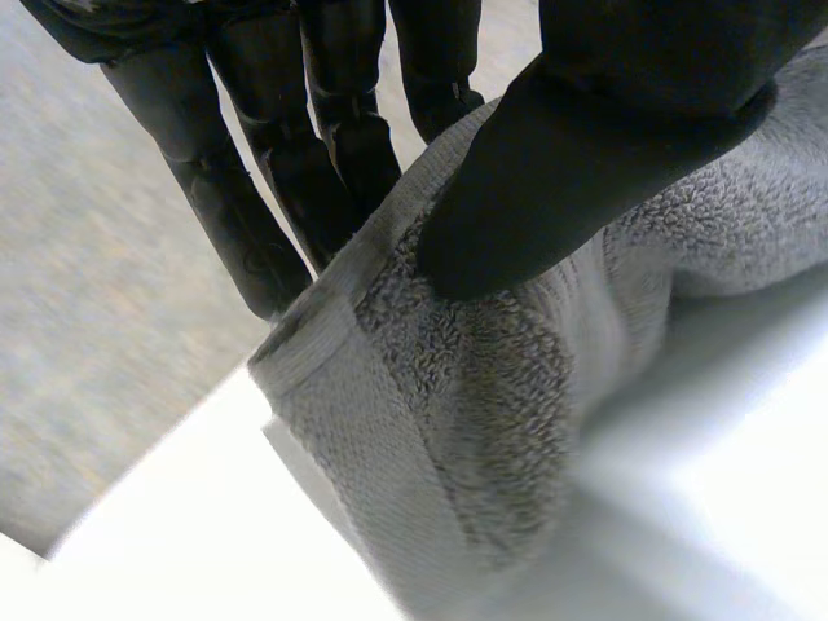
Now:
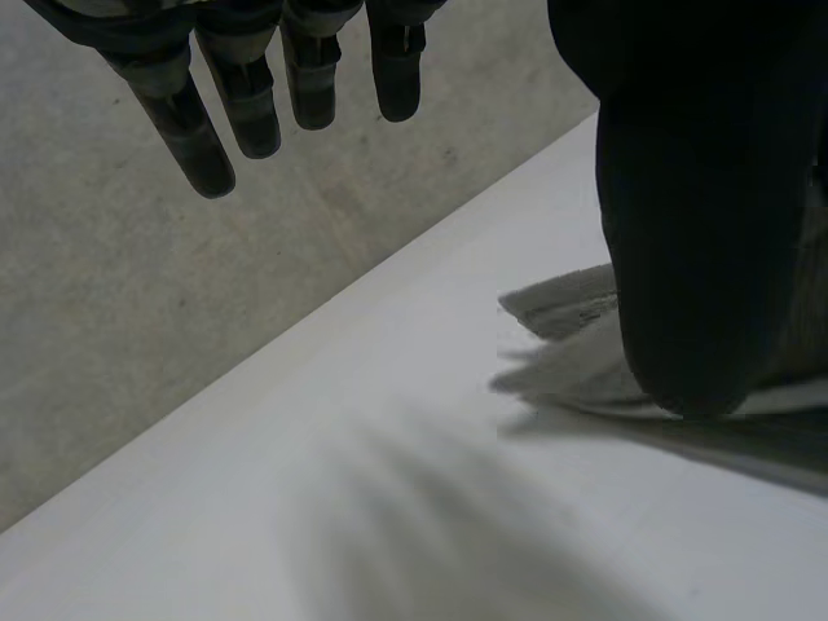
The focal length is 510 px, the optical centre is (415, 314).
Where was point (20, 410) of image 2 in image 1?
[92, 389]
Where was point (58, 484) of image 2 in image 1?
[138, 454]
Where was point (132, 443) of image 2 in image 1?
[198, 409]
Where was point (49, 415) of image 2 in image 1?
[119, 391]
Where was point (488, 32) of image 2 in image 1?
out of view
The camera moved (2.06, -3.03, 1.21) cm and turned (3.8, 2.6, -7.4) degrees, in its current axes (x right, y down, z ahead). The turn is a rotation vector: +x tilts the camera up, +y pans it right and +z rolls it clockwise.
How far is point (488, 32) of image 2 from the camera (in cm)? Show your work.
Same point in image 1: out of view, so can't triangulate
Depth by eye ≈ 75.6 cm
